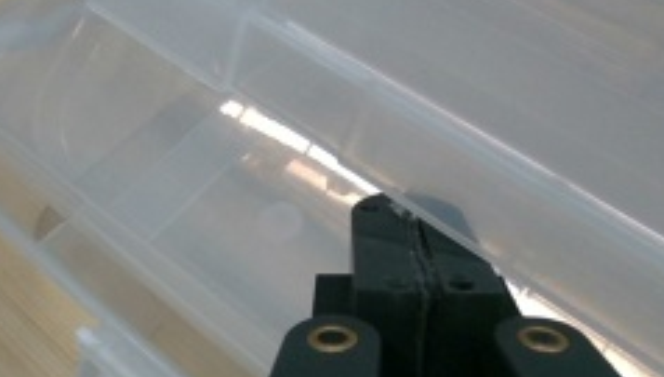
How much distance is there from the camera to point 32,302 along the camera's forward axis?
0.28 m

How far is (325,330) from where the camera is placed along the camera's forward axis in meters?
0.08

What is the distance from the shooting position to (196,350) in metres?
0.27

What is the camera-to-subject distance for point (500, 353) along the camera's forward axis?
2.87 inches

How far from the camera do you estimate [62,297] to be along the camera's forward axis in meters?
0.29

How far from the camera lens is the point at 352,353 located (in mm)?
72

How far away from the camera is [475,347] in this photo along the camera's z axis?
0.08 metres

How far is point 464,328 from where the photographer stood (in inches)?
3.23

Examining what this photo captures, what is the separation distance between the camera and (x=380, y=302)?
0.273 ft
